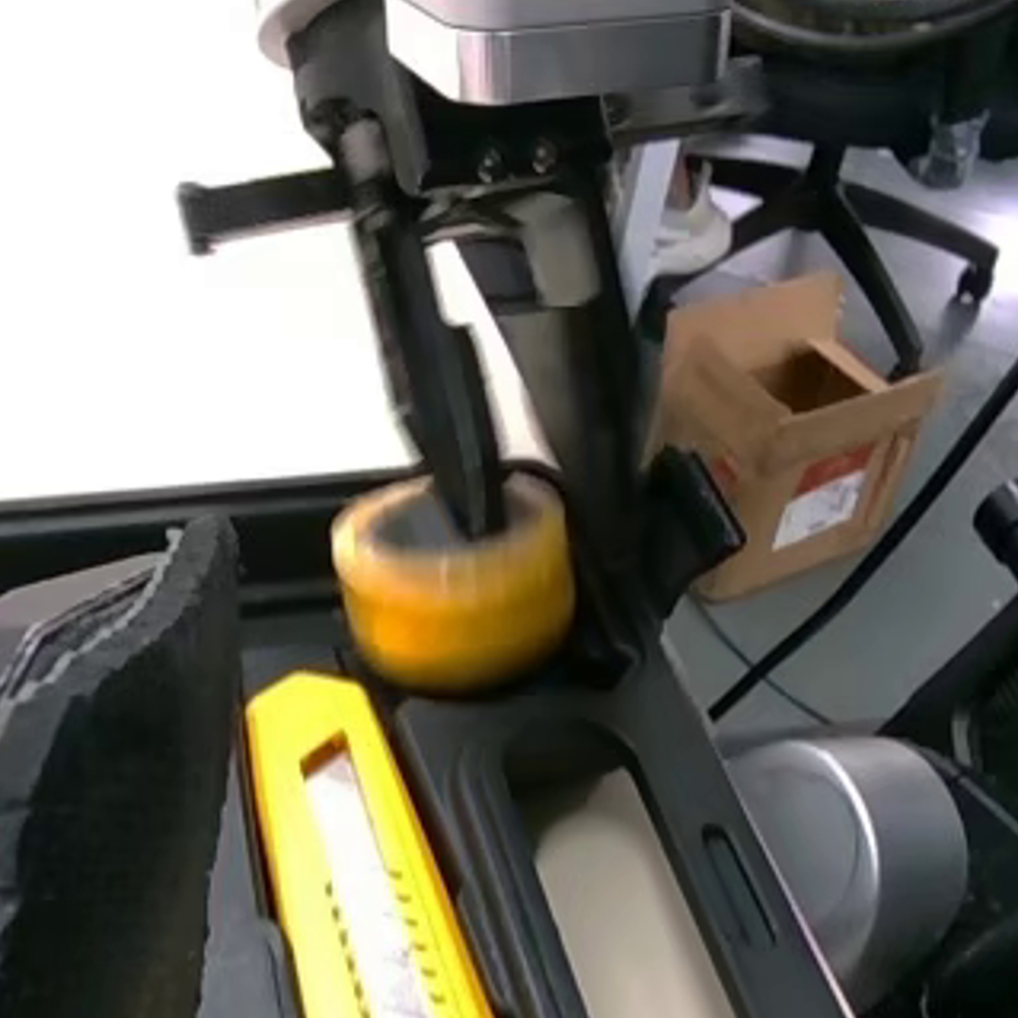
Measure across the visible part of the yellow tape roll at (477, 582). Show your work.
True span ≈ 4.7 cm
Opposite edges: (342, 594), (571, 574)
Apparent span = √((571 - 342)² + (594 - 574)²) = 230 px
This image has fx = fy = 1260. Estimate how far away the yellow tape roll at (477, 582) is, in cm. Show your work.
Distance from the camera = focal length · true span / apparent span = 1260 · 4.7 / 230 = 25.7 cm
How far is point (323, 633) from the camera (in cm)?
28.3
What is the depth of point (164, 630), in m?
0.08
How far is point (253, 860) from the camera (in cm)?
23.0
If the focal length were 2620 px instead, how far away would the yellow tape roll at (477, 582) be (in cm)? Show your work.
Distance from the camera = focal length · true span / apparent span = 2620 · 4.7 / 230 = 53.5 cm
